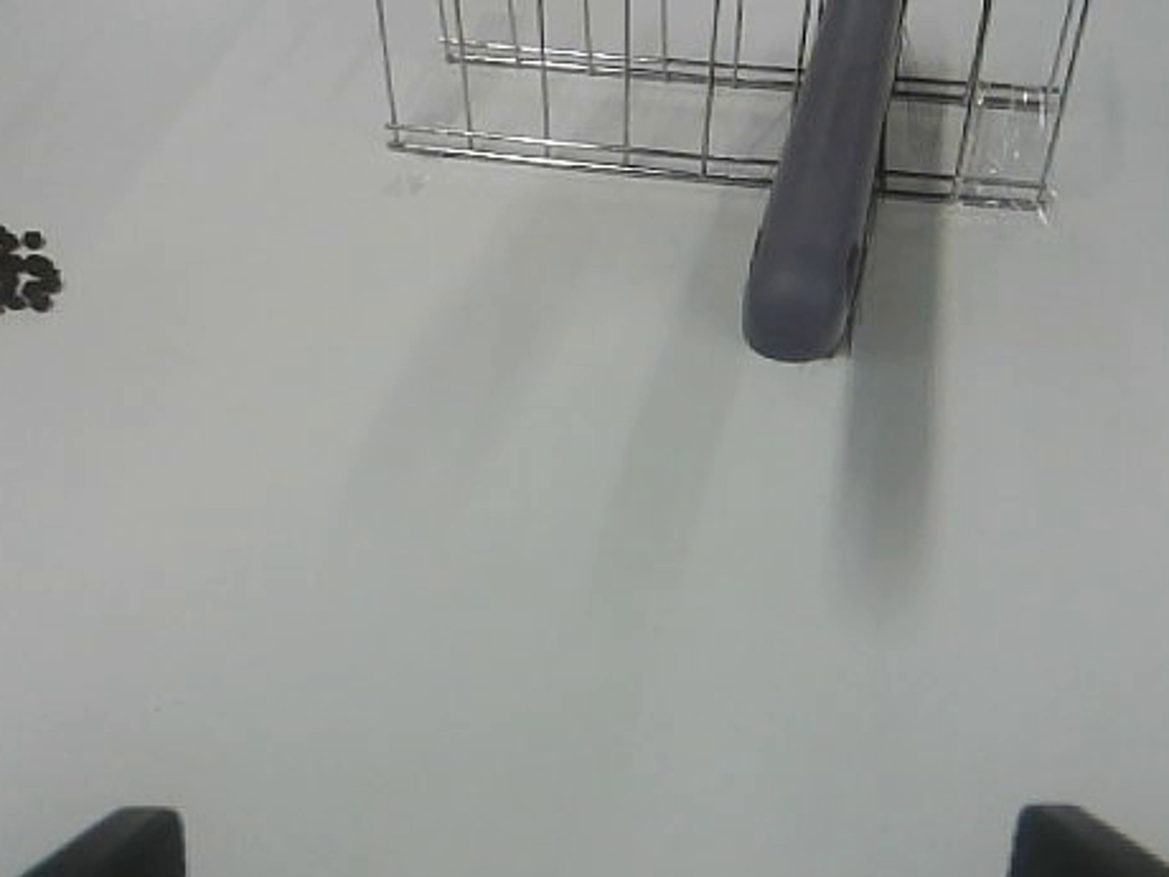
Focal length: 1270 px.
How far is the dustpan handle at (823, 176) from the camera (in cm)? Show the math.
Physical size: about 2.7 cm
Edges: (777, 167), (872, 186)
Size in the image = sqrt((872 - 777)^2 + (186 - 167)^2) = 97 px
Distance = focal length * physical size / size in the image = 1270 * 2.7 / 97 = 35.4 cm
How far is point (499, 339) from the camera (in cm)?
50.9
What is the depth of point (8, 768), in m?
0.391
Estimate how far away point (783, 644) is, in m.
0.410
